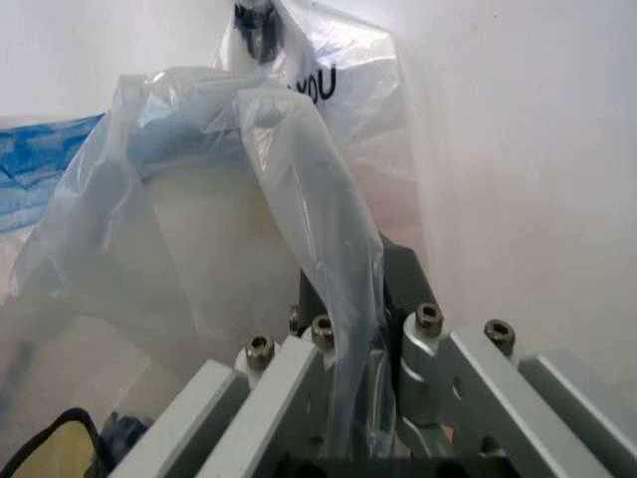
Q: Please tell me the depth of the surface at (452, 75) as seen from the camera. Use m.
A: It's 0.337 metres away.
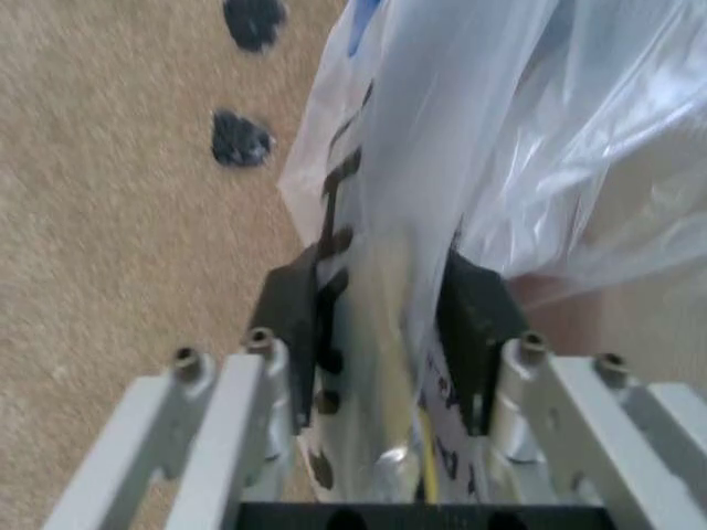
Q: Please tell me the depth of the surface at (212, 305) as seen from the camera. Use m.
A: It's 0.370 metres away.
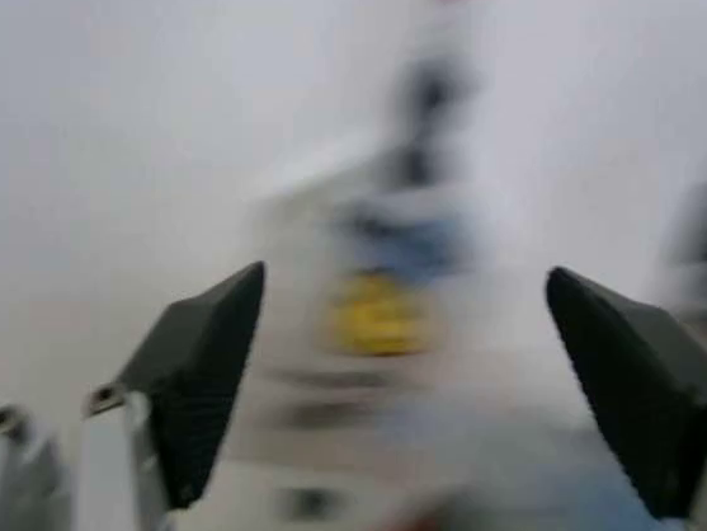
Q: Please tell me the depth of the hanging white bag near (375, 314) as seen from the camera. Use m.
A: It's 0.477 metres away.
